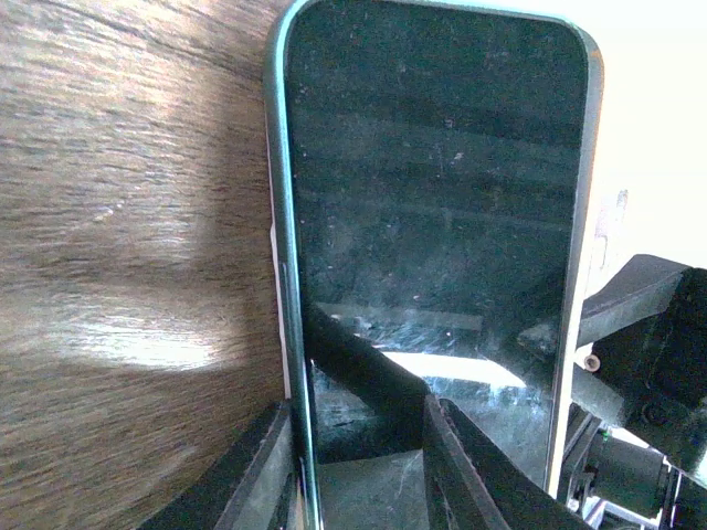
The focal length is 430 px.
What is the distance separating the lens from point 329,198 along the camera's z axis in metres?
0.078

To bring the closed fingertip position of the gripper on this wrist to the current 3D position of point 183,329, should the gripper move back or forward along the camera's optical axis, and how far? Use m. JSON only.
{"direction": "back", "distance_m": 0.019}

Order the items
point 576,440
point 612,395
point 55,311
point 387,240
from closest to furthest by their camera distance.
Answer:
point 55,311 → point 387,240 → point 612,395 → point 576,440

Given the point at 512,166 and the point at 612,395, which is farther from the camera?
the point at 612,395

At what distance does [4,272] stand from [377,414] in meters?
0.066

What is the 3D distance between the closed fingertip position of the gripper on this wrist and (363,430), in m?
0.007

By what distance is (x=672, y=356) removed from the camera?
152mm

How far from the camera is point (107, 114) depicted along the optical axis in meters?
0.061

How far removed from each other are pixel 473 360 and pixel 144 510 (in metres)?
0.068

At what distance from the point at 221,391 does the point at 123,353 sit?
0.022 meters

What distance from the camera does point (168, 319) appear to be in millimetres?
73

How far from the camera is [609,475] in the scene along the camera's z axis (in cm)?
41.2

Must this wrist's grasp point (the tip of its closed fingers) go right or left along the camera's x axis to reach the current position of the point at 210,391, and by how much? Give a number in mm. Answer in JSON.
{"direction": "left", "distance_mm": 29}

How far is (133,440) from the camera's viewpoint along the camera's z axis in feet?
0.236

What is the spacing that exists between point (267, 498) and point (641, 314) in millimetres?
127

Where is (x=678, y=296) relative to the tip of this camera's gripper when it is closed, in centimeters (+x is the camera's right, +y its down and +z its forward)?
(11.0, -2.5, 5.2)

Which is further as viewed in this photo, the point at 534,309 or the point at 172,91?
the point at 534,309

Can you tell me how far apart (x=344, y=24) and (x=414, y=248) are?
41 mm

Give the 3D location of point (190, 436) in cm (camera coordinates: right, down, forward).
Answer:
(-3.1, 3.1, 8.1)

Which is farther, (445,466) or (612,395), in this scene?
(612,395)

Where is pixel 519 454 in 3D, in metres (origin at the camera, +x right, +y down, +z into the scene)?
(0.038, 0.044, 0.101)

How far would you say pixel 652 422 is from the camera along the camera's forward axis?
14.9cm

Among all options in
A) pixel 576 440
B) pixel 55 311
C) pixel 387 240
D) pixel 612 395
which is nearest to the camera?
pixel 55 311

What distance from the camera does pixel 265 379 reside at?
0.093 metres

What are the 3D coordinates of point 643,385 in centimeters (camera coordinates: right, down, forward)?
(10.4, 4.3, 15.5)

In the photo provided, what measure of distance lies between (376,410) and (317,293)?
28mm

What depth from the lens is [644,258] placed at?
0.168 metres
